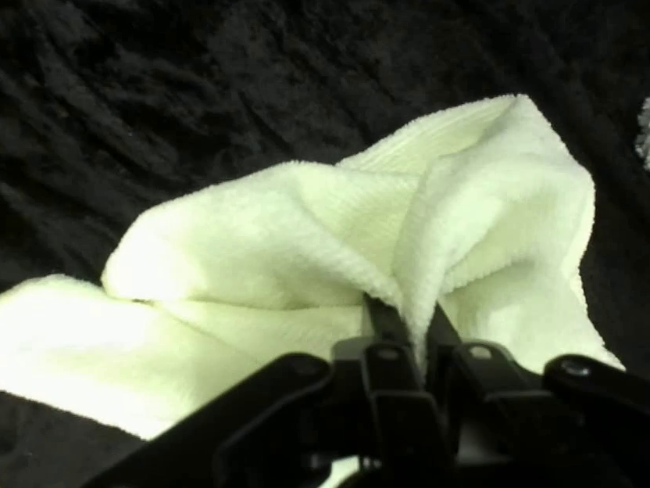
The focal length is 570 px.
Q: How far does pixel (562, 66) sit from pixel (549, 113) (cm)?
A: Straight line: 1.7 centimetres.
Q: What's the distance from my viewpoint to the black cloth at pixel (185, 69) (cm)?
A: Maybe 21.8 centimetres.
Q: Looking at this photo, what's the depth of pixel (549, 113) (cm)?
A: Approximately 22.1 centimetres.
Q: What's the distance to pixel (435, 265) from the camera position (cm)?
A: About 15.2 centimetres.
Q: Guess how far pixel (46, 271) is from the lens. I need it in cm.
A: Estimated at 22.9 centimetres.
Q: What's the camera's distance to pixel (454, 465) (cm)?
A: I'd estimate 8.7 centimetres.
